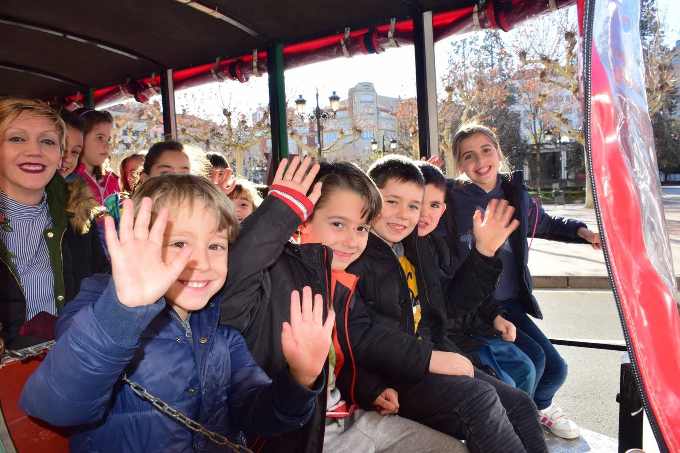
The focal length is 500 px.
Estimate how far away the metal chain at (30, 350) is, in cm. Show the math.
Edge pixels: (6, 353), (55, 342)
Real size ≈ 11.7 cm
Apparent size = sqrt((55 - 6)^2 + (353 - 342)^2) = 50 px
Distance = focal length * real size / apparent size = 500 * 11.7 / 50 = 117.0 cm
